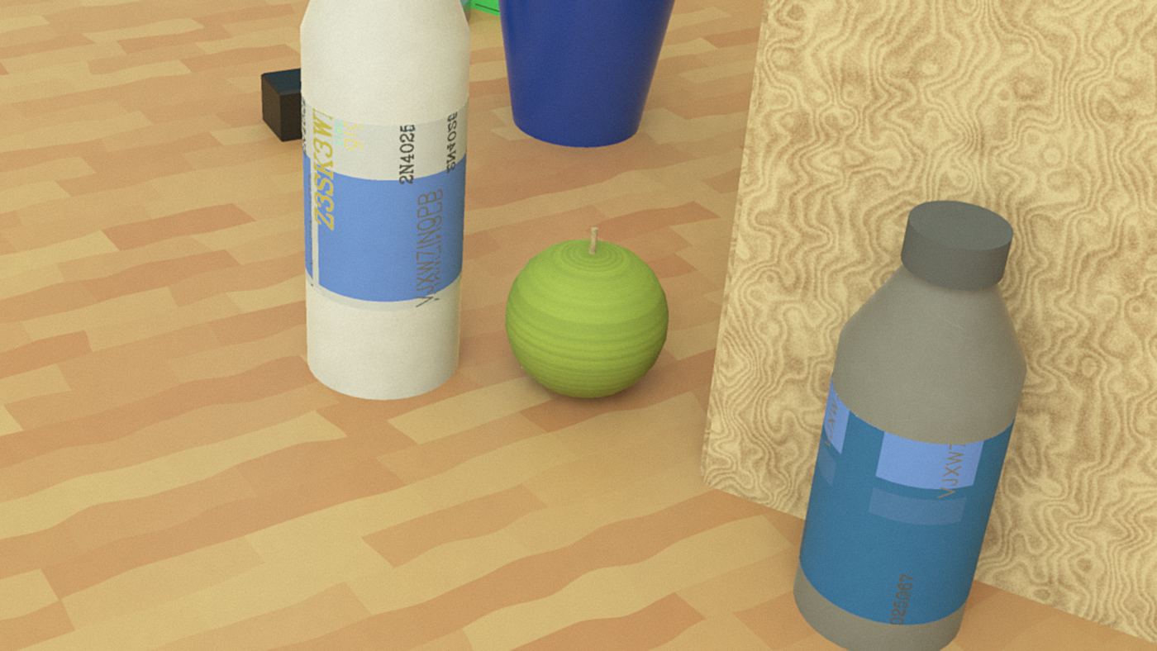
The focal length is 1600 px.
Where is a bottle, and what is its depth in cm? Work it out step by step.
Pixel: (913, 440)
Edges: (826, 410), (1007, 446)
Apparent span = √((1007 - 826)² + (446 - 410)²) = 185 px
Physical span ≈ 5.5 cm
Depth = focal length · physical span / apparent span = 1600 · 5.5 / 185 = 47.6 cm
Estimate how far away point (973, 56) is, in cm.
46.7
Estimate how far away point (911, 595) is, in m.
0.498
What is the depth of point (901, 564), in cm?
49.2
